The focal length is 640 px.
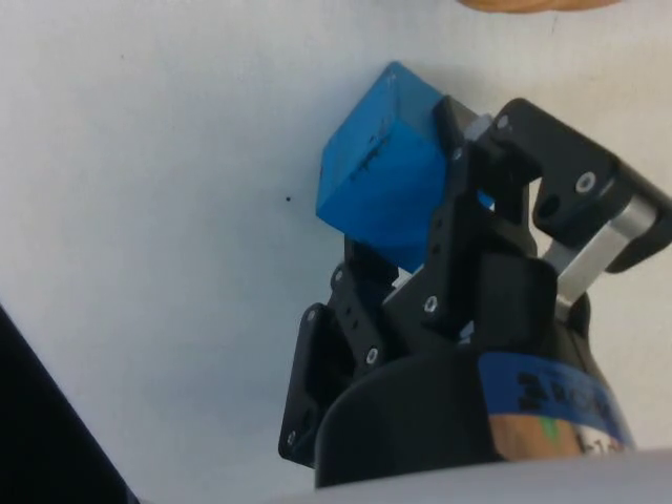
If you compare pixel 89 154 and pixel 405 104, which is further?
pixel 89 154

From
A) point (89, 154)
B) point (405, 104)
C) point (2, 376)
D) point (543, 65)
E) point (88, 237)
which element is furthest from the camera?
point (2, 376)

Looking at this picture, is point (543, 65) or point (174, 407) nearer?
point (543, 65)

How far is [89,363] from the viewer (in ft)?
1.28

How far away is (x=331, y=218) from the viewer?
23.9 centimetres

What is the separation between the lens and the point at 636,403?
0.37 metres

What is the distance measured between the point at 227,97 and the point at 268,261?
3.55 inches

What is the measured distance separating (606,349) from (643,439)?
0.290 ft

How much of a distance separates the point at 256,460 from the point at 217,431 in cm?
4.0

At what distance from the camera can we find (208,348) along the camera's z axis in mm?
372

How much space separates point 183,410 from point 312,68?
252 millimetres

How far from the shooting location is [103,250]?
32.9cm

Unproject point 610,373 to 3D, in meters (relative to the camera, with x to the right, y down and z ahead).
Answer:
(0.150, 0.061, 0.355)

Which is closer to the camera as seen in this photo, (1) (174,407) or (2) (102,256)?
(2) (102,256)

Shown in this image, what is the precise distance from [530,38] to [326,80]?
0.259 ft

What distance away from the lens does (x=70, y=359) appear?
39.1 centimetres

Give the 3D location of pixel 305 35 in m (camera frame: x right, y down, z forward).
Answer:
(-0.013, -0.087, 0.245)

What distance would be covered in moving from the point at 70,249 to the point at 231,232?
0.285ft

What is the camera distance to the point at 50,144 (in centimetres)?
28.9

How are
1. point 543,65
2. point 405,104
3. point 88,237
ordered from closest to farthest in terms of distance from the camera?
1. point 405,104
2. point 543,65
3. point 88,237

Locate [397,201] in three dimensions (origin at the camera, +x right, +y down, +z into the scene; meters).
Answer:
(0.022, -0.023, 0.231)

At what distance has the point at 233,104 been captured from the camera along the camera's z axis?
0.878 feet

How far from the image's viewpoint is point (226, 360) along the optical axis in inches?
14.89
